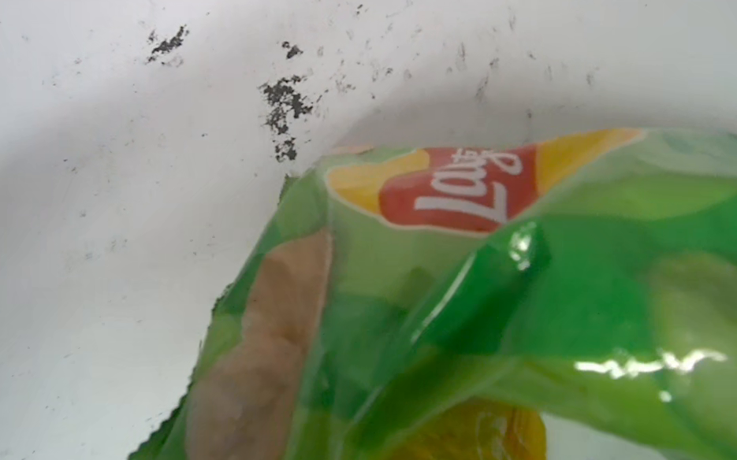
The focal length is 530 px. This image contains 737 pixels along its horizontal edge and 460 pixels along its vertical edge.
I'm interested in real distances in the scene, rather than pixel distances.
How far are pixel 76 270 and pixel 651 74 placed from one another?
0.283m

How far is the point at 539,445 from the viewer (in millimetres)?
196

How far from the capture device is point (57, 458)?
0.231m

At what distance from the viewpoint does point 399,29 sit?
0.880 feet

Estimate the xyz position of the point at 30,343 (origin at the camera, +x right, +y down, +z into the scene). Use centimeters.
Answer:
(-17.1, 5.3, 25.2)

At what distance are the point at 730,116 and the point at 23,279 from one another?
1.096ft

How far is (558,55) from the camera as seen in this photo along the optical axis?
24.8cm

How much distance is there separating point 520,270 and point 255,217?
0.177 meters

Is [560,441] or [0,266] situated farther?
[0,266]

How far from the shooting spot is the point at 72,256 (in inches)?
10.35

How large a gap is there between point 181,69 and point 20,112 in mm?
112

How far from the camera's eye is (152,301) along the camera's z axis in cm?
24.7

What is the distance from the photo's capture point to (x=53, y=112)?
0.976ft

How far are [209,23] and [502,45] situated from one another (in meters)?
0.164

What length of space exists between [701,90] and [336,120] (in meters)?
0.153

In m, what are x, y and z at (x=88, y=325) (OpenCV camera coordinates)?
(-0.138, 0.043, 0.249)

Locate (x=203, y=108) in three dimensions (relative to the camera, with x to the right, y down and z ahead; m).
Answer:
(-0.091, -0.062, 0.277)

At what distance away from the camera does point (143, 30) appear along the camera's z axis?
11.96 inches

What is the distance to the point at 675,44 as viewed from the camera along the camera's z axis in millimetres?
239

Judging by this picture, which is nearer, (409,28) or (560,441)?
(560,441)
